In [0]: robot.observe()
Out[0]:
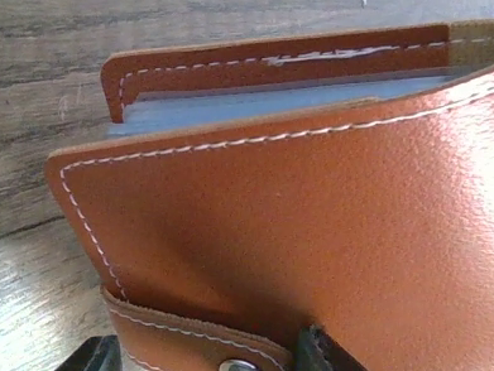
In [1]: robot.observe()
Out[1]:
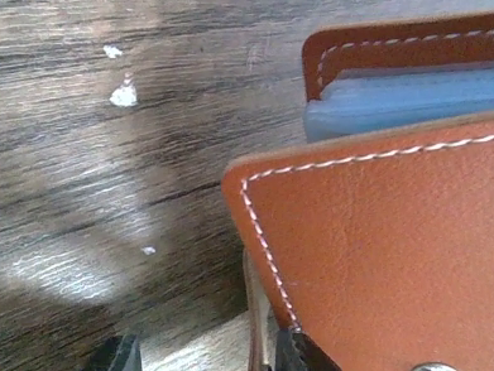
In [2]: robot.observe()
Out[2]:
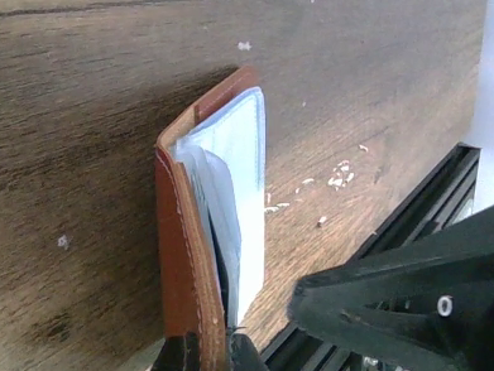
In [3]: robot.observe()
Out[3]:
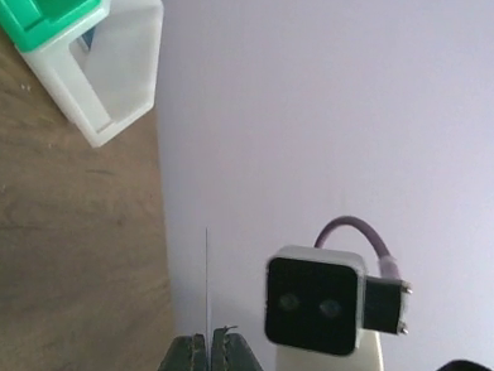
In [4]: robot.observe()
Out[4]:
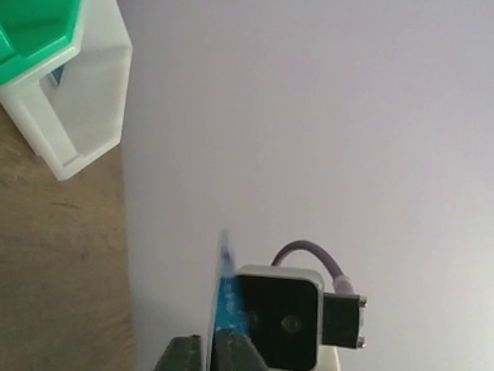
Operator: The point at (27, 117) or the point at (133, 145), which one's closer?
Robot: the point at (27, 117)
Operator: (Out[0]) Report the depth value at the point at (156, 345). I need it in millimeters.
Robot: roughly 93 mm
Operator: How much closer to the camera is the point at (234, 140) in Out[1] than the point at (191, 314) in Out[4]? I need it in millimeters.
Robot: 637 mm
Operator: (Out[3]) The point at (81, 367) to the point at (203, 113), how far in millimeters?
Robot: roughly 445 mm
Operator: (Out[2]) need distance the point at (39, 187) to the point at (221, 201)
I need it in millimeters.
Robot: roughly 54 mm
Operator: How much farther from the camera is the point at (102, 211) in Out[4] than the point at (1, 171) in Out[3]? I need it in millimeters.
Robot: 278 mm
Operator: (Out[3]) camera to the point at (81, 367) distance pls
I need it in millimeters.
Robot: roughly 432 mm
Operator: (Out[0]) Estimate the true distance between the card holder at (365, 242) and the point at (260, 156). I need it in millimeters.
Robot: roughly 22 mm
